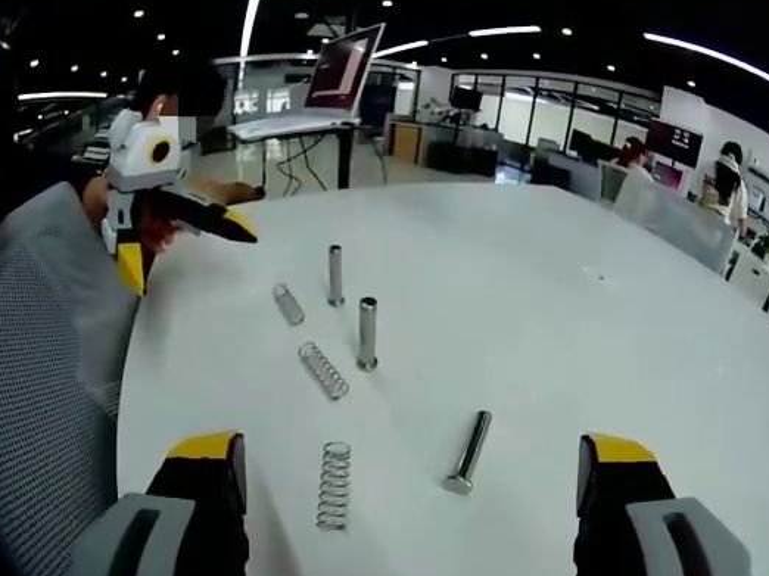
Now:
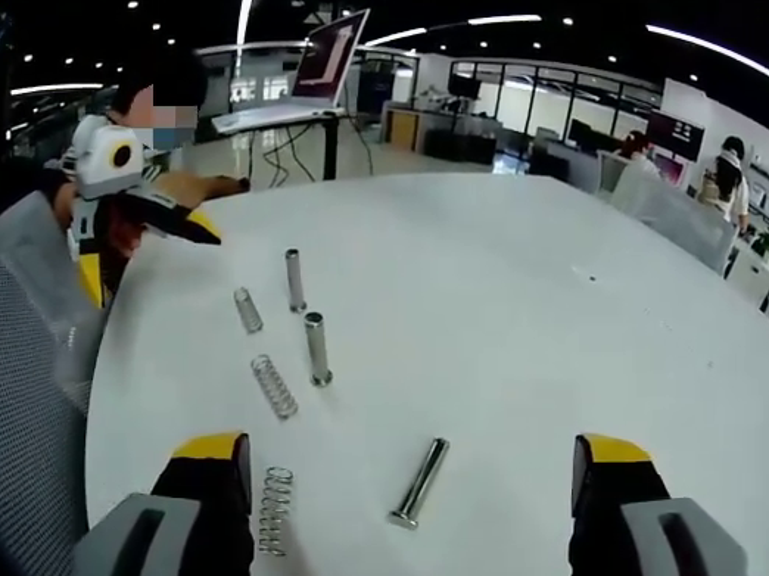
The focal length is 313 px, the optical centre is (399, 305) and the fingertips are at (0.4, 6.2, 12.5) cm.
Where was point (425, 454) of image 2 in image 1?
[470, 425]
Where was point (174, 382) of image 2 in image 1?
[216, 371]
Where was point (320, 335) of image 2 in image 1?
[373, 318]
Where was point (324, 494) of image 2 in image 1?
[377, 468]
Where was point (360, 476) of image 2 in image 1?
[412, 448]
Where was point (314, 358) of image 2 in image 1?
[363, 342]
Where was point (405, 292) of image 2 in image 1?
[434, 288]
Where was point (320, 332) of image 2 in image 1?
[373, 316]
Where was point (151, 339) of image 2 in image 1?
[187, 332]
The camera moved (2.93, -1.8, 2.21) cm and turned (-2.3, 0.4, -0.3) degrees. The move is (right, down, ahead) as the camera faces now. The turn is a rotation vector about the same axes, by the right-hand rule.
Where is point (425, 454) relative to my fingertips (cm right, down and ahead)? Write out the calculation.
Same point in image 1: (470, 425)
Lens distortion: small
With the camera's turn undone = (470, 425) rotated by (2.3, -0.4, 0.3) degrees = (466, 411)
Shift in y = 411 - 454 = -43 px
Pixels from centre = 411 - 305 = 106 px
Depth = (focal length * move down - pixels from centre * move ahead) / shift = (313 * (-1.8) - 106 * 2.21) / (-43) = (-563.4 - 234.26) / (-43) = -797.66 / (-43) = 18.6 cm
Right of the camera ~ 1.7 cm
Down from the camera ~ 9.7 cm
From the fingertips = (right, down, depth) - fingertips = (1.7, 9.7, 18.6) - (0.4, 6.2, 12.5) = (1.3, 3.5, 6.1) cm
Would the fingertips close on that exact spot? no
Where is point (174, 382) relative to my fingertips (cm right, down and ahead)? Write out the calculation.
Same point in image 1: (216, 371)
Lens distortion: too large to triangulate
Depth ~ 19.2 cm
Right of the camera ~ -17.5 cm
Down from the camera ~ 6.0 cm
From the fingertips = (right, down, depth) - fingertips = (-17.5, 6.0, 19.2) - (0.4, 6.2, 12.5) = (-17.9, -0.2, 6.7) cm
Would the fingertips close on that exact spot? no
